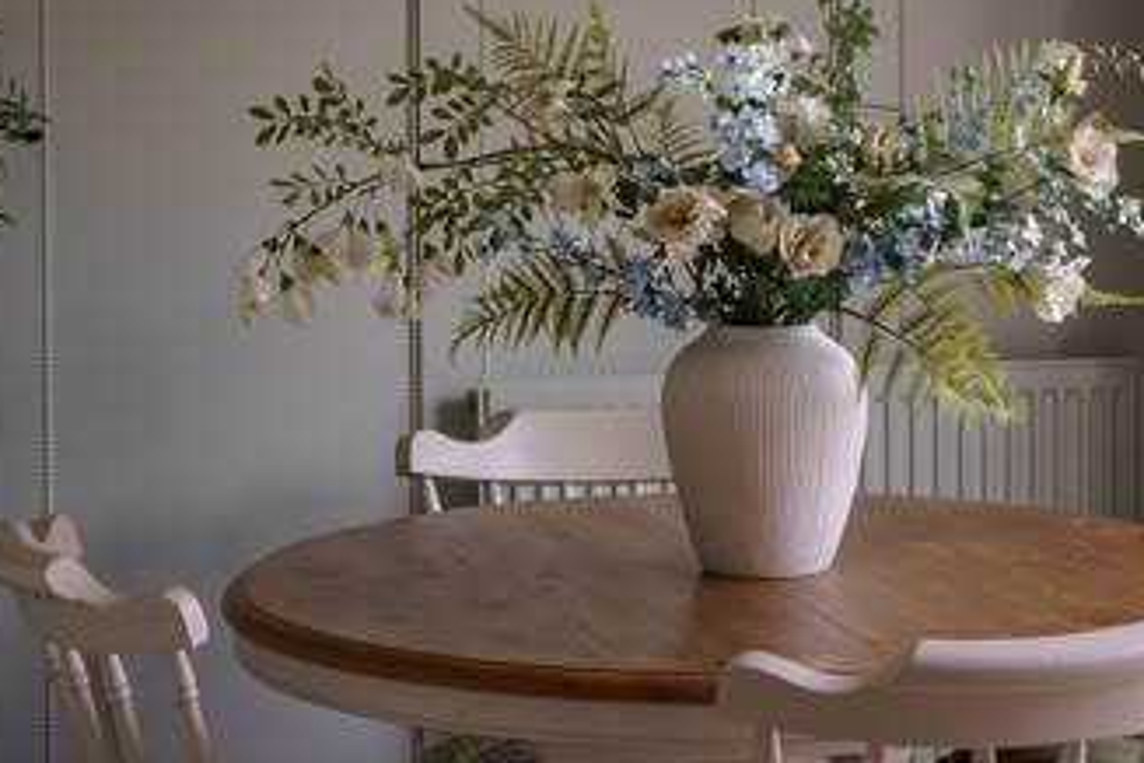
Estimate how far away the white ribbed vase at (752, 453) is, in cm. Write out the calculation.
Edges: (763, 327), (763, 580)
True span ≈ 26.8 cm
Span in the image = 580 − 327 = 253 px
Focal length ≈ 2780 px
Distance = focal length × true span ÷ span in the image = 2780 × 26.8 ÷ 253 = 294.5 cm
